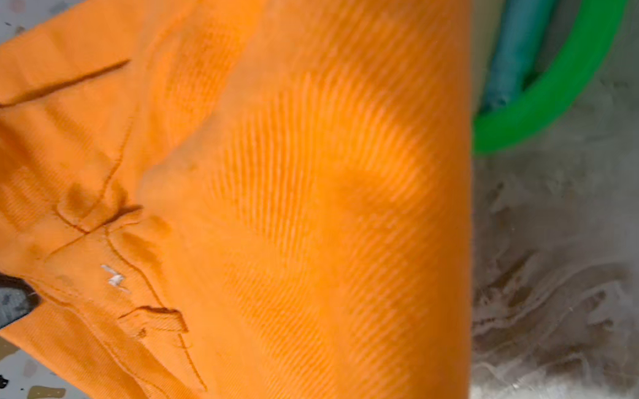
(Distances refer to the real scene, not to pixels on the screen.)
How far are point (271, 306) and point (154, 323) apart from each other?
12.9 cm

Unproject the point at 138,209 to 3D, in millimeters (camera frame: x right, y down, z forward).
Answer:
(-85, 7, 220)

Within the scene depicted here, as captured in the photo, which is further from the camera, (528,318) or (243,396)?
(528,318)

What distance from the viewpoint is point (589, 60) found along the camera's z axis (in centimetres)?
16.5

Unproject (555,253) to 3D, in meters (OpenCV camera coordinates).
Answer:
(0.155, 0.032, 0.246)

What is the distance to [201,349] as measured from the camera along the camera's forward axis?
0.21 meters

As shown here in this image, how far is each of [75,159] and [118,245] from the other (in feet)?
0.16

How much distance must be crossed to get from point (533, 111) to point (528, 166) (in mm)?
99

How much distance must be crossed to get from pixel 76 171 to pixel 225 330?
4.83 inches

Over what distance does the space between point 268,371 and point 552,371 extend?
20.7 centimetres

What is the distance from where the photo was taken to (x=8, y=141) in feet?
0.78

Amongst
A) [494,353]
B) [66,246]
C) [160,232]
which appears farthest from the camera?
[494,353]

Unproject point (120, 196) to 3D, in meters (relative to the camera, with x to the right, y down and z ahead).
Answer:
(-0.096, 0.001, 0.228)

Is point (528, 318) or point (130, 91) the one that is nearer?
point (130, 91)

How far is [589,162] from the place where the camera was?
9.31 inches

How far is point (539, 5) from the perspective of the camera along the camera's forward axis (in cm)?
20.9

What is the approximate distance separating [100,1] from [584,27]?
8.35 inches

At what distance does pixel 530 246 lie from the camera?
0.850 feet

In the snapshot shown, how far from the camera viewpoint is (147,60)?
0.20 meters

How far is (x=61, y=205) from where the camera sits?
0.24 m

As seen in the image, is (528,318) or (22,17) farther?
(22,17)

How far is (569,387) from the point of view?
9.13 inches

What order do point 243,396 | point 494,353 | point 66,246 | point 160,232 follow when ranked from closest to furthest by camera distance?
point 243,396 → point 160,232 → point 66,246 → point 494,353
